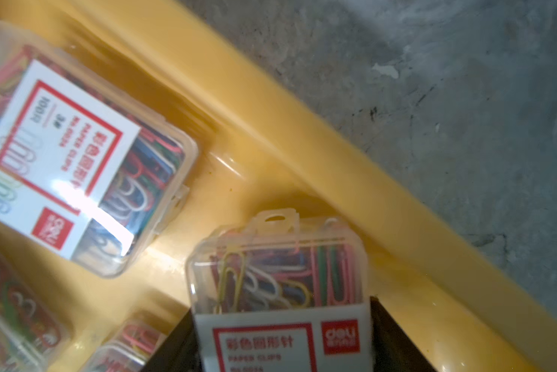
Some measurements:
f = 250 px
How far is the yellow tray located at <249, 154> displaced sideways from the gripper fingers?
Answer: 0.013 m left
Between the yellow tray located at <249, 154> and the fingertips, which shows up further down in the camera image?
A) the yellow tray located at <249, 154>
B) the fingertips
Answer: B)
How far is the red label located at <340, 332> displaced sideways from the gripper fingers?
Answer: 0.016 m right
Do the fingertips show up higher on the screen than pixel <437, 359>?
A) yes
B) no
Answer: A)
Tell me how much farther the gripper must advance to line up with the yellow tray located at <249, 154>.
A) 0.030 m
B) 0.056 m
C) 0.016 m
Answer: A)
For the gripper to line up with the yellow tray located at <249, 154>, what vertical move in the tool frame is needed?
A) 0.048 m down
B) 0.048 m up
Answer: B)
